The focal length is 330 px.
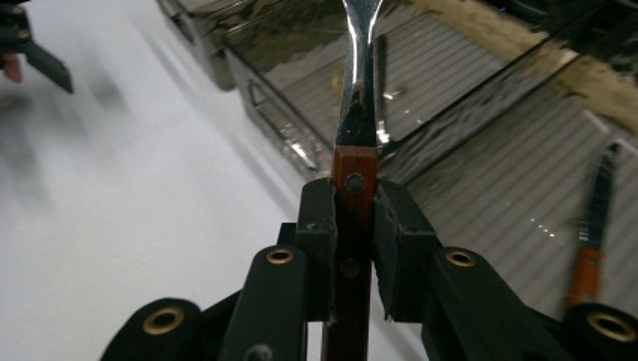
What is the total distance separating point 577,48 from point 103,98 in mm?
439

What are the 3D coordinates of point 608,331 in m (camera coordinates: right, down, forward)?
(0.047, 0.025, 0.053)

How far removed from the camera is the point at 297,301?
5.5 centimetres

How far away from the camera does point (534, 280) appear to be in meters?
0.213

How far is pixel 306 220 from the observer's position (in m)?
0.076

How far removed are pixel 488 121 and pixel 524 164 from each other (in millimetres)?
45

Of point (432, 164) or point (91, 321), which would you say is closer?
point (91, 321)

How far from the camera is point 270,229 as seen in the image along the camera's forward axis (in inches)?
9.41

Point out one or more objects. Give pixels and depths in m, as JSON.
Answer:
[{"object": "utensil", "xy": [354, 187], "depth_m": 0.089}]

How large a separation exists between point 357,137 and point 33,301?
0.846 ft

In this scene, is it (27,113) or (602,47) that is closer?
(602,47)

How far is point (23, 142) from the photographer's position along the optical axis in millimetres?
295

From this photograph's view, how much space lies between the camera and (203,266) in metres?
0.226

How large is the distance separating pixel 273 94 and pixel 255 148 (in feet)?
0.263

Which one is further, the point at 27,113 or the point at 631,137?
the point at 27,113

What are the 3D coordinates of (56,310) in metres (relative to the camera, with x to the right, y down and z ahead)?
(-0.174, 0.086, 0.215)

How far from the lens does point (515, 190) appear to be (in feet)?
0.813

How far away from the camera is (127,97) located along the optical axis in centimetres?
32.0
